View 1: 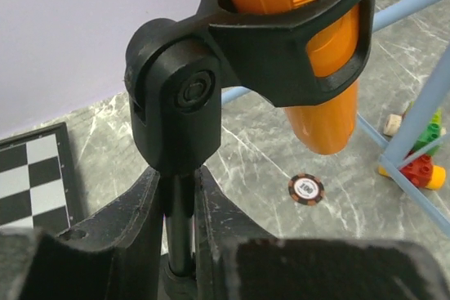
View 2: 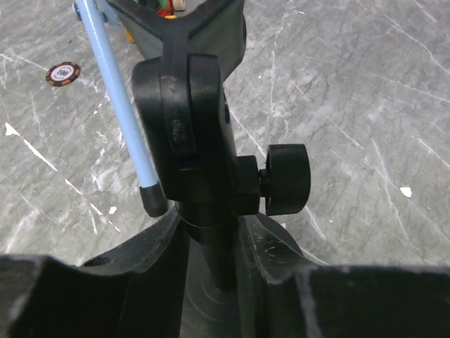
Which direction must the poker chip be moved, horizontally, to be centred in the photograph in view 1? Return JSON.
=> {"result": "left"}
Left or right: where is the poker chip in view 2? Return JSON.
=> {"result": "left"}
